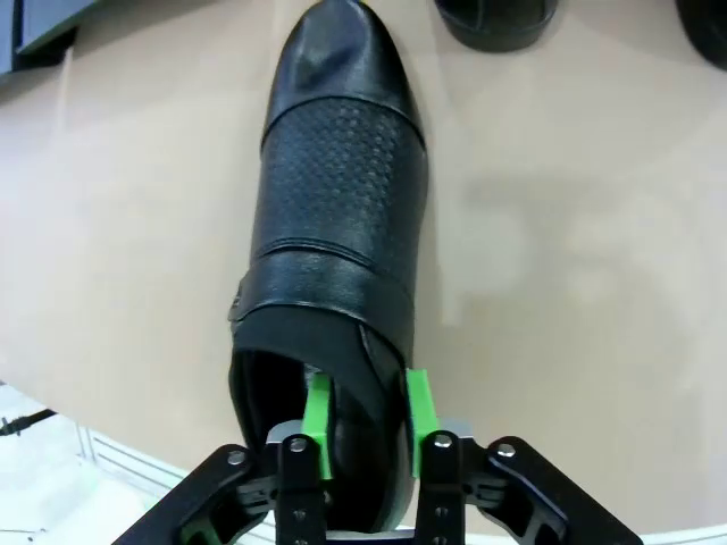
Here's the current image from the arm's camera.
- Can you measure point (327, 378) to point (315, 527), in m? No need to be exact. Format: JSON
- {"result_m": 0.05}
- Where along the depth axis is point (635, 69), counting from the camera, in m? No need to be exact. Format: JSON
- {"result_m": 0.16}
- is point (302, 217) closer than 0.068 m to the camera
Format: JSON
- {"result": false}
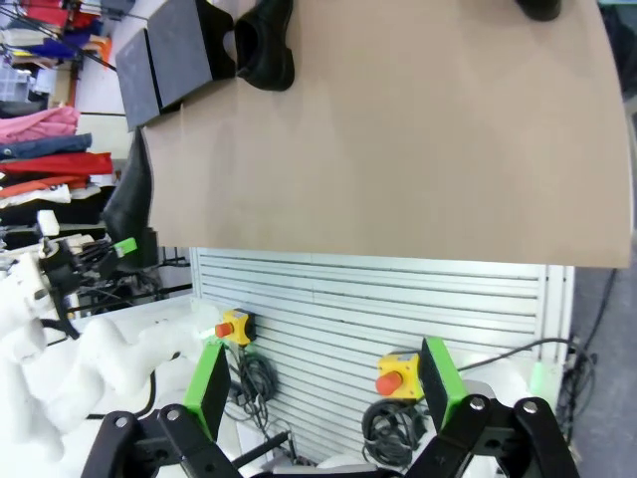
- Can you measure point (332, 29) to point (10, 225), in m? No need to be exact. Format: JSON
- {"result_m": 1.91}
- Where along the depth axis is point (466, 236), counting from the camera, in m? No need to be exact. Format: JSON
- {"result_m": 0.44}
- is point (555, 396) closer than 0.7 m to the camera
Format: JSON
- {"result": true}
